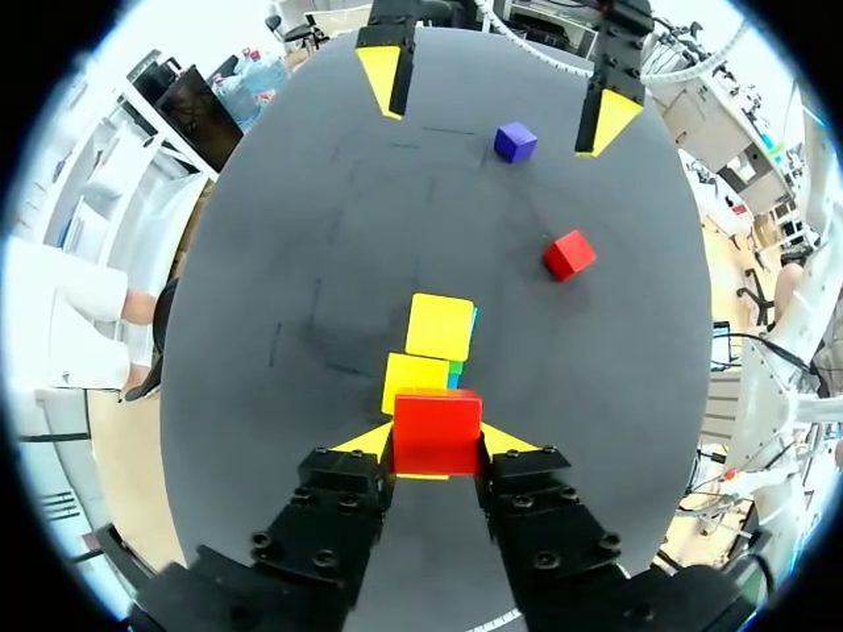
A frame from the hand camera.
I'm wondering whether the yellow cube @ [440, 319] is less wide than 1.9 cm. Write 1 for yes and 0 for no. 0
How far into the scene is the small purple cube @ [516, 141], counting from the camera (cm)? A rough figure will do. 22
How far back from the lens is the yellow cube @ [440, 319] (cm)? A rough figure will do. 14
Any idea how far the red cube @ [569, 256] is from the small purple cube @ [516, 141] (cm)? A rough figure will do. 13
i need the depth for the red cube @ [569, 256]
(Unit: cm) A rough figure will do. 20
